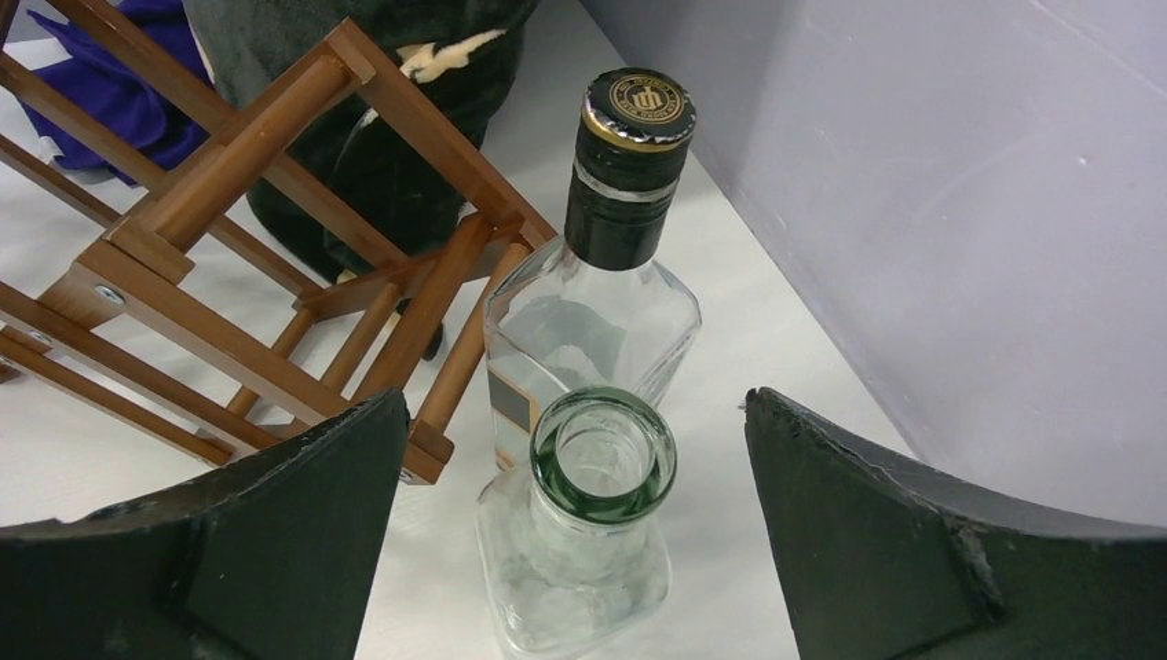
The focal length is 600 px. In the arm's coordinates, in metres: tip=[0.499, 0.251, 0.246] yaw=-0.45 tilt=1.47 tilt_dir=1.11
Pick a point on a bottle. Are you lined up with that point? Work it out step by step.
Bottle: pixel (593, 315)
Where the gripper would land if lowered straight down: (522, 579)
Error right in the image ≈ 0.009 m
Error up in the image ≈ 0.043 m
Image right, in the arm's axes = (cos(yaw), sin(yaw)) = (cos(-0.45), sin(-0.45)) = (0.900, -0.435)
Image up, in the arm's axes = (-sin(yaw), cos(yaw)) = (0.435, 0.900)
Move = error right · image right + error up · image up = 0.009 · (0.900, -0.435) + 0.043 · (0.435, 0.900) = (0.027, 0.035) m
Goal = tip + move = (0.499, 0.251) + (0.027, 0.035) = (0.526, 0.286) m
Length of the move = √(0.027² + 0.035²) = 0.044 m
Lined up (within 0.02 m)? 0.044 ≥ 0.02, so no
